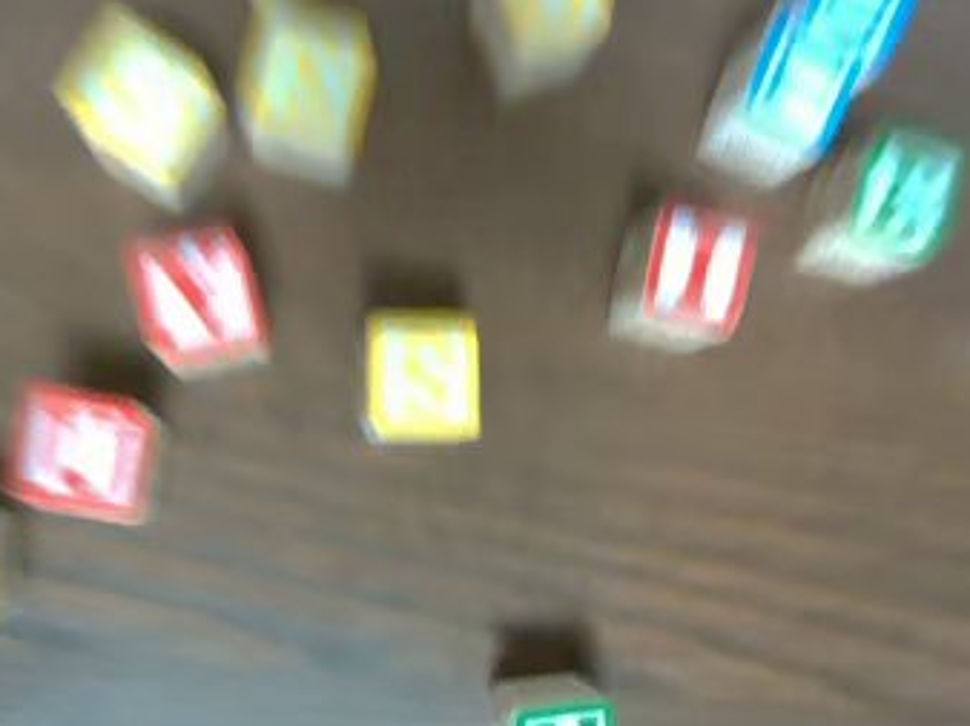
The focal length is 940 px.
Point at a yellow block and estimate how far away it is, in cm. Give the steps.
Pixel: (426, 340)
Opposite edges: (423, 314), (423, 440)
Apparent size = 440 - 314 = 126 px
Physical size ≈ 3.5 cm
Distance from the camera = focal length * physical size / apparent size = 940 * 3.5 / 126 = 26.1 cm
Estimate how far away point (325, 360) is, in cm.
28.5
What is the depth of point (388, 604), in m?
0.287
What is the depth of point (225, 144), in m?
0.281
